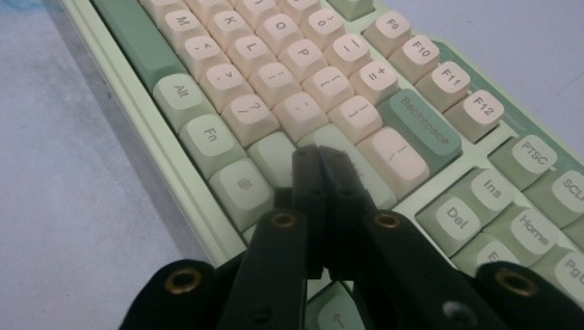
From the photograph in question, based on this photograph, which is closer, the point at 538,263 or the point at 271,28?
the point at 538,263

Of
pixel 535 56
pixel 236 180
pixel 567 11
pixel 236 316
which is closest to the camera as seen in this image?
pixel 236 316

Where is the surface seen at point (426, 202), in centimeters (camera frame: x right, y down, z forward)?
(5.2, 1.5, 11.7)

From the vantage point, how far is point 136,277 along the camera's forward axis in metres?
0.113

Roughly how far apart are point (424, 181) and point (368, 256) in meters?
0.066

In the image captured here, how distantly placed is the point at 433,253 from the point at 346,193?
0.024 m

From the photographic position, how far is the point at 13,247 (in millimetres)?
111

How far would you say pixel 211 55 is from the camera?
0.424 ft

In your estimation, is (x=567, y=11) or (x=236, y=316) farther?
(x=567, y=11)

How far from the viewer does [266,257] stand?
0.061 metres

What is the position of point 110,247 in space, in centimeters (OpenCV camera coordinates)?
(-6.9, 3.2, 11.6)

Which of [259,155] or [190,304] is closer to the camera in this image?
[190,304]

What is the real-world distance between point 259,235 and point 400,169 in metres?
0.071

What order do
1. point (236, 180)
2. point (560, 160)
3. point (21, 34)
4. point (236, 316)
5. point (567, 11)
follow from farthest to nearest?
1. point (567, 11)
2. point (21, 34)
3. point (560, 160)
4. point (236, 180)
5. point (236, 316)

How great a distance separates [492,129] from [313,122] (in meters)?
0.083

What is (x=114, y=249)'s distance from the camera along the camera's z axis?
11.6cm

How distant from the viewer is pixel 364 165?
0.116 meters

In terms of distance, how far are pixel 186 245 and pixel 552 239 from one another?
0.135 meters

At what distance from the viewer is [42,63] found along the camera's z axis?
0.150 metres

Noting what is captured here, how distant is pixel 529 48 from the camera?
22.3cm

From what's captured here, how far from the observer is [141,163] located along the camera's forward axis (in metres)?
0.134

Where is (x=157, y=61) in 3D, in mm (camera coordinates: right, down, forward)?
(-56, -43, 126)

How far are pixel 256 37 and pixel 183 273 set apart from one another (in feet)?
0.366
